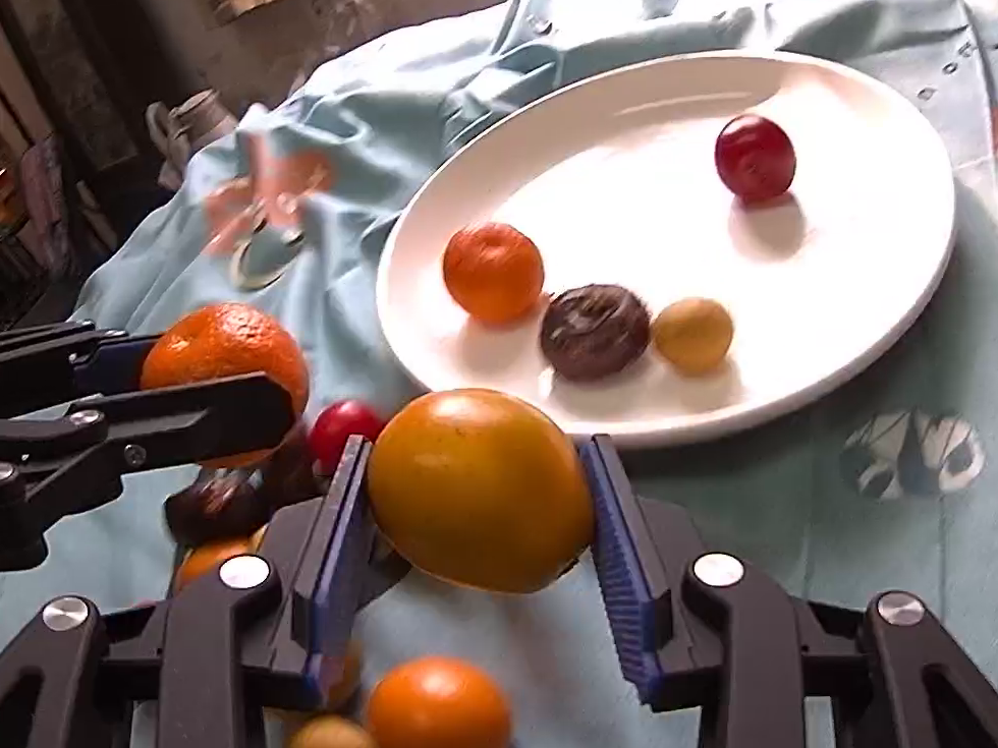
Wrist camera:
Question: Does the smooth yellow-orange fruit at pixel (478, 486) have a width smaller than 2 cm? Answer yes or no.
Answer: No

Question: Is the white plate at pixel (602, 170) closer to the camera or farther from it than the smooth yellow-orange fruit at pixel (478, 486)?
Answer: Farther

